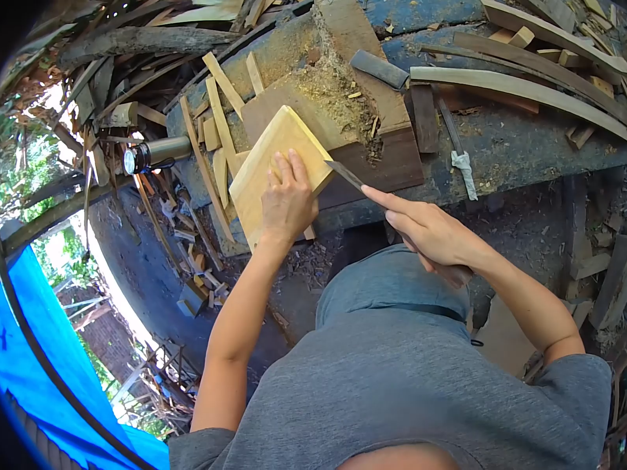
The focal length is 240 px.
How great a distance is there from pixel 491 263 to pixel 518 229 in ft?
3.865

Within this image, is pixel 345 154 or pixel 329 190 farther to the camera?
pixel 329 190

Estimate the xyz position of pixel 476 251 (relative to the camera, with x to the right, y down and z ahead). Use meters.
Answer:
(0.179, 0.018, 0.222)

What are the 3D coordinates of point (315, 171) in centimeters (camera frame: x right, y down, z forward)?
(0.3, -10.1, 37.3)

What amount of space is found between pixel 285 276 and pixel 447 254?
1.485m

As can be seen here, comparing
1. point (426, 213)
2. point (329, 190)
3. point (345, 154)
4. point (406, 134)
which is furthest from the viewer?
point (329, 190)

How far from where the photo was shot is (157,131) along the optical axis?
1341 mm

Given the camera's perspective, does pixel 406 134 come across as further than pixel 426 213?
Yes

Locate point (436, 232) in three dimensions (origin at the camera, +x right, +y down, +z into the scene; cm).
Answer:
(13.5, -0.3, 24.0)

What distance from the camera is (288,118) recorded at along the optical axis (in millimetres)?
396

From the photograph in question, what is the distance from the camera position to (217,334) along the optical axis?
30.5 cm

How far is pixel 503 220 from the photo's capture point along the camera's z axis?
3.203 feet

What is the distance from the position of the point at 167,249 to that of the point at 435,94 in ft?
5.384

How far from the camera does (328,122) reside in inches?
15.99

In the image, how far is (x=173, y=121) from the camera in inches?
28.41

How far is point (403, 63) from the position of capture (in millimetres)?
427

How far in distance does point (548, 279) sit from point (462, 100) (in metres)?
1.395

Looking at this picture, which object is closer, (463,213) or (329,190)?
(329,190)

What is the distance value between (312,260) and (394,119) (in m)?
1.260

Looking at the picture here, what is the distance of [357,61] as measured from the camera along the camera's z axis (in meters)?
0.331

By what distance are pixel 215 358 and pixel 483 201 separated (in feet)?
4.055

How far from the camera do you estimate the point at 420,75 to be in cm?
37.6

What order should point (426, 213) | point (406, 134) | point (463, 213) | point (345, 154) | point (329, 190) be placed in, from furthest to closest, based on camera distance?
point (463, 213) > point (329, 190) > point (345, 154) > point (406, 134) > point (426, 213)
